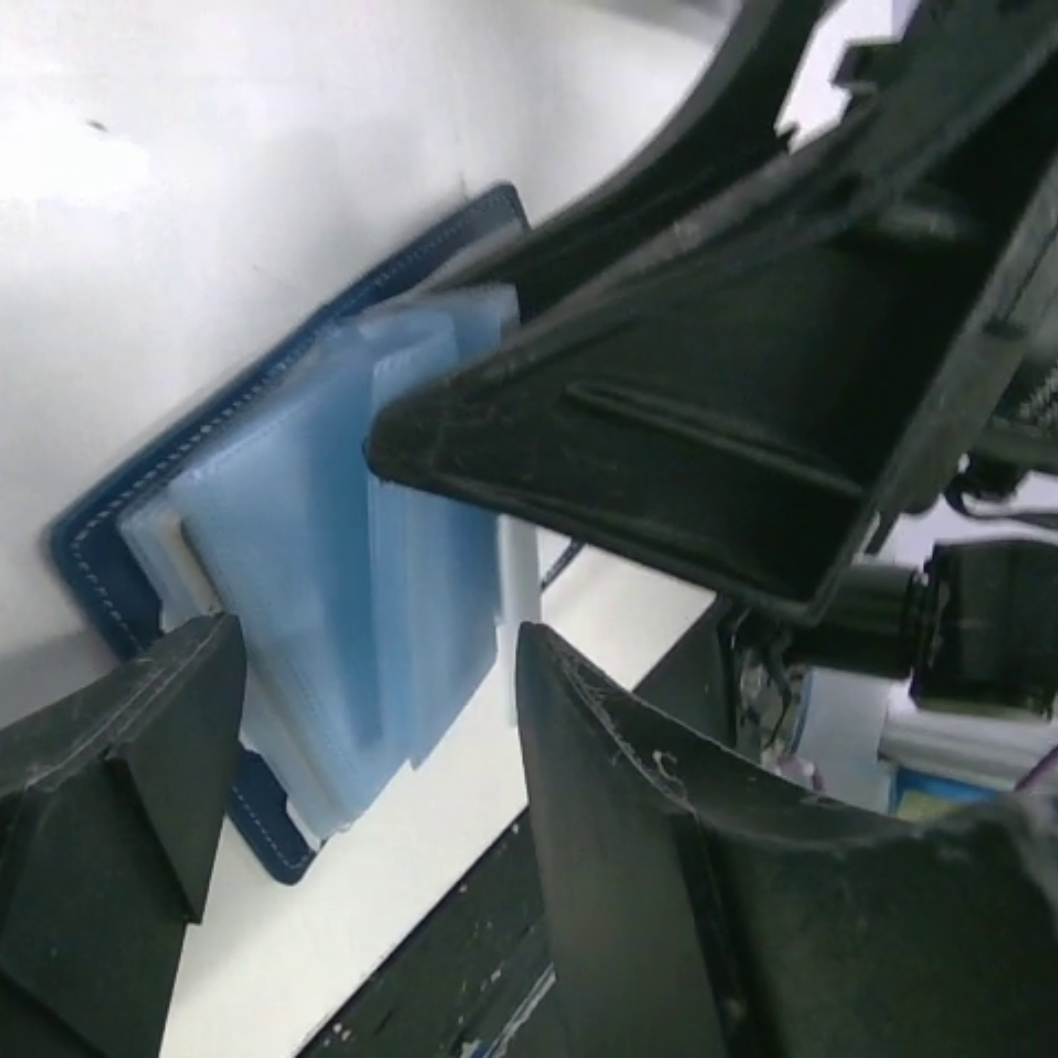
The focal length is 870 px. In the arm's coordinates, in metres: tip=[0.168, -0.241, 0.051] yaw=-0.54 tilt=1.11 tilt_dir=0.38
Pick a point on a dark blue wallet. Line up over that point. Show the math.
Dark blue wallet: pixel (102, 574)
Going straight down, the gripper lands at: (275, 612)
Offset right in the picture ≈ -0.028 m
Offset up in the picture ≈ 0.009 m
Picture right, in the arm's axes = (cos(yaw), sin(yaw)) = (cos(-0.54), sin(-0.54)) = (0.858, -0.514)
Picture up, in the arm's axes = (-sin(yaw), cos(yaw)) = (0.514, 0.858)
Move = offset right × picture right + offset up × picture up = -0.028 × (0.858, -0.514) + 0.009 × (0.514, 0.858) = (-0.019, 0.022) m
New position = tip + move = (0.168, -0.241) + (-0.019, 0.022) = (0.149, -0.219) m
Length of the move = √((-0.019)² + 0.022²) = 0.029 m
Already lined up (within 0.02 m)? 0.029 ≥ 0.02, so no
